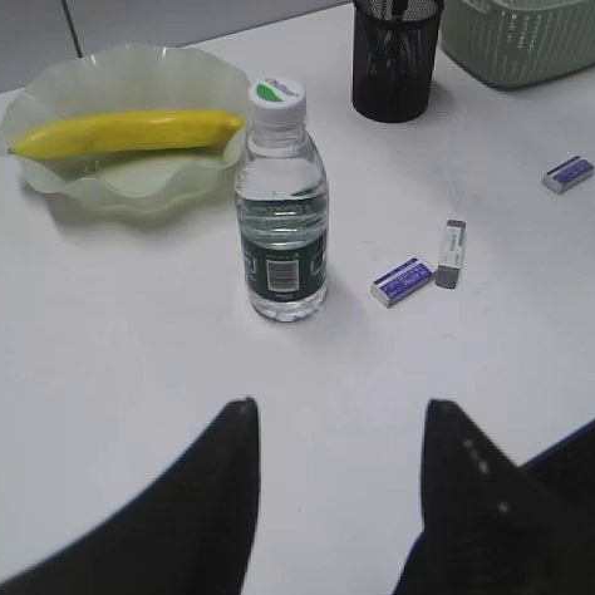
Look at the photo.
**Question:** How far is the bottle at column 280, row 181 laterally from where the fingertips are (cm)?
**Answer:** It comes to 3 centimeters left.

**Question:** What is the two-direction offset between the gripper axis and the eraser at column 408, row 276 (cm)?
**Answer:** The gripper should go 6 centimeters right and 9 centimeters down.

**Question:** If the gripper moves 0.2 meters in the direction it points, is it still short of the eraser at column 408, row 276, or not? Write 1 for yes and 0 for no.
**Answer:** 1

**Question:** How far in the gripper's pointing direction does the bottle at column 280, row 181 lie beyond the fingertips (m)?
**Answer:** That'd be 0.25 meters.

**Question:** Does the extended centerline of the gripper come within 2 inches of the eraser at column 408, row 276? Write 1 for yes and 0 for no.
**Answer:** 0

